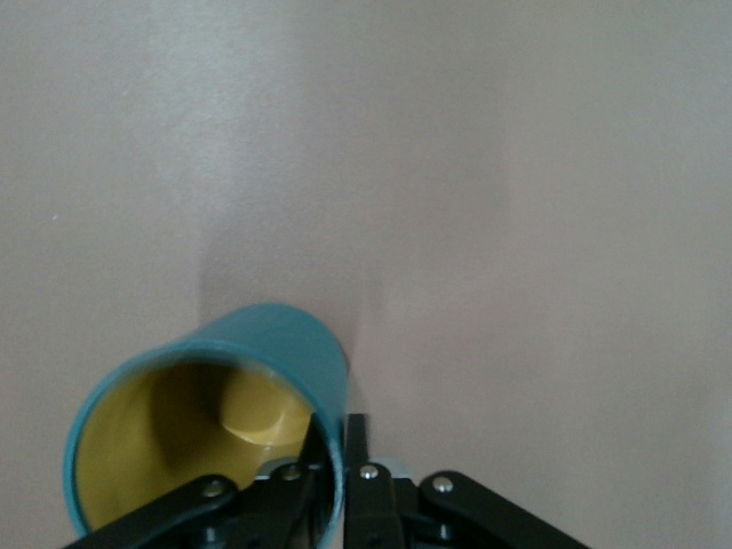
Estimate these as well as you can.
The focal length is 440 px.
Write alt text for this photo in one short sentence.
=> A black gripper holds the rim of a blue cup with a yellow interior above a plain greyish surface.
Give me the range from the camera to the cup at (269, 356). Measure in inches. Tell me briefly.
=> 5.3 inches.
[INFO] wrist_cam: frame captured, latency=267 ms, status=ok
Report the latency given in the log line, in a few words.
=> 267 ms
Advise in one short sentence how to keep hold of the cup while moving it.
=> Keep one finger inside the cup and one outside, pinching its wall firmly but gently.
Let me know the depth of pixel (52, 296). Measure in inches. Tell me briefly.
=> Estimated at 8.1 inches.
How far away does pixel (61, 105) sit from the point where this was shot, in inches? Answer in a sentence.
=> The camera is 7.9 inches from pixel (61, 105).
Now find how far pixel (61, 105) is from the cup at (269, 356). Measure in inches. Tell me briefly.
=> Roughly 6.5 inches.
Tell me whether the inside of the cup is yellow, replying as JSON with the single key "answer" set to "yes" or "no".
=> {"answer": "yes"}
